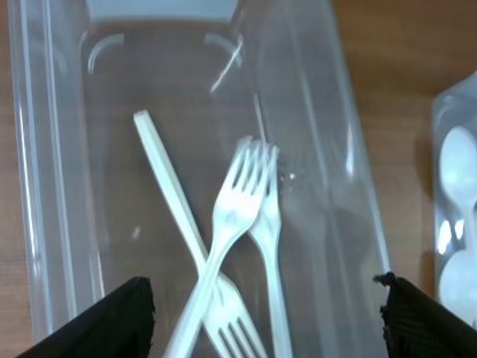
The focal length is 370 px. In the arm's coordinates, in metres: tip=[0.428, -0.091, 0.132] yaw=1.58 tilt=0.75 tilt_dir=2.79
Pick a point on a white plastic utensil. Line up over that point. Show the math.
White plastic utensil: at (227, 319)
Spot straight below the gripper: (196, 270)
Gap right in the picture ≈ 0.020 m
Gap up in the picture ≈ -0.029 m
Picture right, in the arm's axes = (cos(yaw), sin(yaw)) = (cos(1.58), sin(1.58)) = (-0.009, 1.000)
Picture up, in the arm's axes = (-sin(yaw), cos(yaw)) = (-1.000, -0.009)
Move = gap right * picture right + gap up * picture up = 0.020 * (-0.009, 1.000) + (-0.029) * (-1.000, -0.009) = (0.029, 0.020) m
Goal = tip + move = (0.428, -0.091) + (0.029, 0.020) = (0.457, -0.071) m
Distance to move = sqrt(0.029^2 + 0.020^2) = 0.035 m
Lined up to begin with (within 0.02 m)? 0.035 >= 0.02, so no
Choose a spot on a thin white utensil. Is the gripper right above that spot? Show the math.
Thin white utensil: at (264, 231)
Spot straight below the gripper: (196, 270)
Gap right in the picture ≈ 0.042 m
Gap up in the picture ≈ 0.025 m
Picture right, in the arm's axes = (cos(yaw), sin(yaw)) = (cos(1.58), sin(1.58)) = (-0.009, 1.000)
Picture up, in the arm's axes = (-sin(yaw), cos(yaw)) = (-1.000, -0.009)
Move = gap right * picture right + gap up * picture up = 0.042 * (-0.009, 1.000) + 0.025 * (-1.000, -0.009) = (-0.025, 0.042) m
Goal = tip + move = (0.428, -0.091) + (-0.025, 0.042) = (0.403, -0.049) m
Distance to move = sqrt((-0.025)^2 + 0.042^2) = 0.049 m
Lined up (within 0.02 m)? 0.049 >= 0.02, so no
